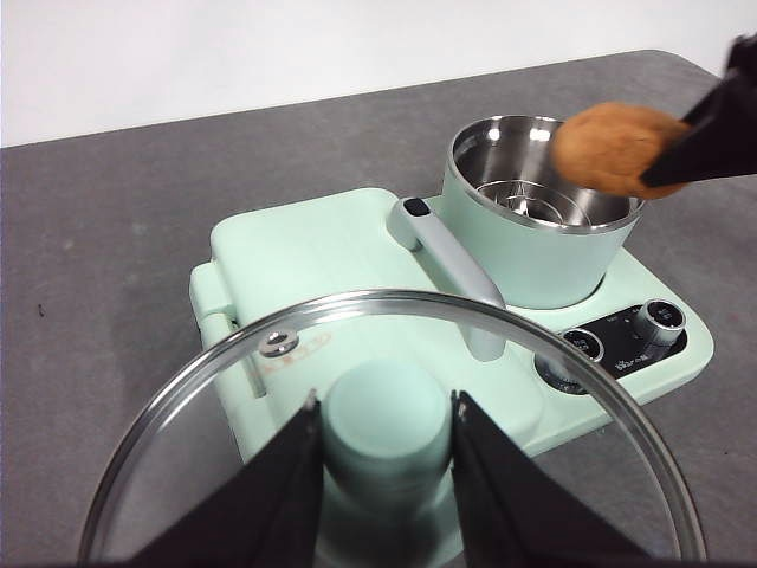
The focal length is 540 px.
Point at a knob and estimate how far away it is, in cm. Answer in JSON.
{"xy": [658, 322], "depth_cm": 41.7}
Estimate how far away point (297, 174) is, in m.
0.629
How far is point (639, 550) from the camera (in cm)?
6.7
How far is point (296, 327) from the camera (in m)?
0.192
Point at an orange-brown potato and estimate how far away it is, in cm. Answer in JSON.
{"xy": [606, 144], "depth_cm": 31.6}
